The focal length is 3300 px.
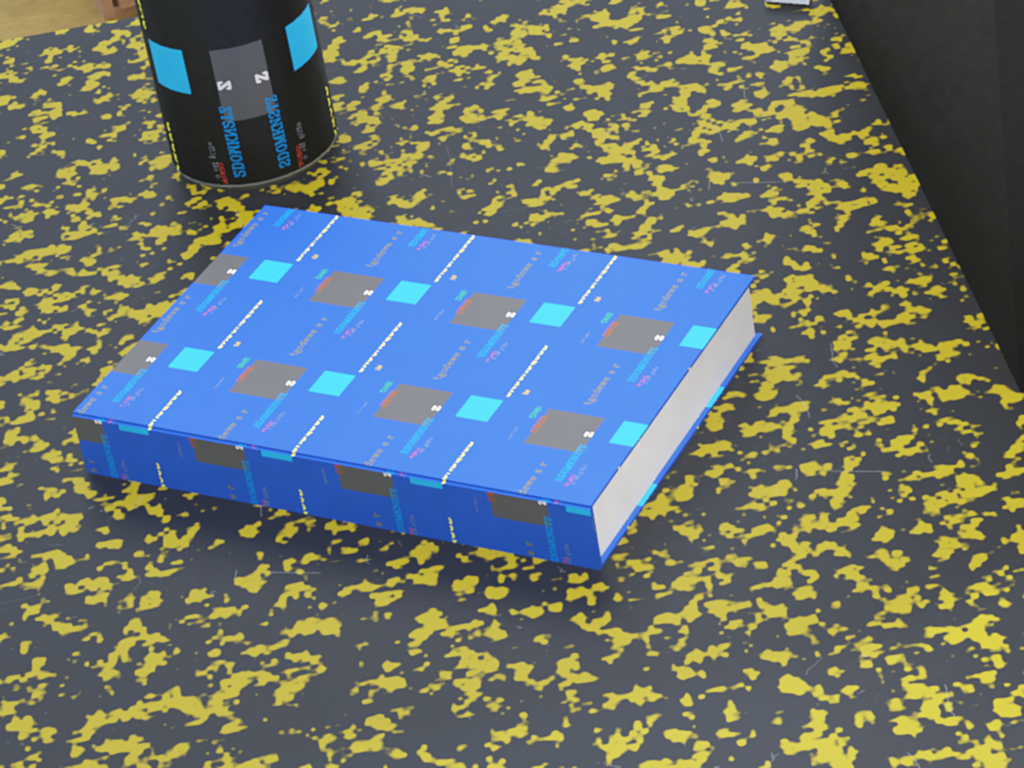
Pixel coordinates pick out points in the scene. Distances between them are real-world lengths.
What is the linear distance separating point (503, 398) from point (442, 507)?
48 mm

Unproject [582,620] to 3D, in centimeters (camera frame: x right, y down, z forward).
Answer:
(2.2, 7.4, 103.0)

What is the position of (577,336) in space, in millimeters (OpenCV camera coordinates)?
(22, -16, 1114)

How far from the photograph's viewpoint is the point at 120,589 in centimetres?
107.7

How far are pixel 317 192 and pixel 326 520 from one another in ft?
0.69

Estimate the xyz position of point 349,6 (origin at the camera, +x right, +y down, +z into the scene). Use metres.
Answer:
(-0.068, -0.159, 1.386)

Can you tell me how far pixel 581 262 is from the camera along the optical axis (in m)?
1.15

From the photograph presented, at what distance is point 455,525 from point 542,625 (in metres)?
0.06

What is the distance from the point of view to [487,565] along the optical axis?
41.71 inches

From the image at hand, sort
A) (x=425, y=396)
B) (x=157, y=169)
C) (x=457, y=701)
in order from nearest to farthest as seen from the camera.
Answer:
(x=457, y=701)
(x=425, y=396)
(x=157, y=169)

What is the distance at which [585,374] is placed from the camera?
43.11 inches

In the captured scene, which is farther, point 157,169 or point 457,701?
point 157,169

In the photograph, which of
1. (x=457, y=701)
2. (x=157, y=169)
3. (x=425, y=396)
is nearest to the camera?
(x=457, y=701)

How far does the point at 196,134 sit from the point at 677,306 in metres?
0.24

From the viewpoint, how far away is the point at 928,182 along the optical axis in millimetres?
1189

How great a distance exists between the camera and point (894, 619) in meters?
1.01

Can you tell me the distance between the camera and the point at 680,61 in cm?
130.8

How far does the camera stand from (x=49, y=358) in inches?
47.13

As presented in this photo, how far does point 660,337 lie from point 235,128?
0.23m

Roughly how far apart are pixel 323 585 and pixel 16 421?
163mm

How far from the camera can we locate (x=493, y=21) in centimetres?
135.7
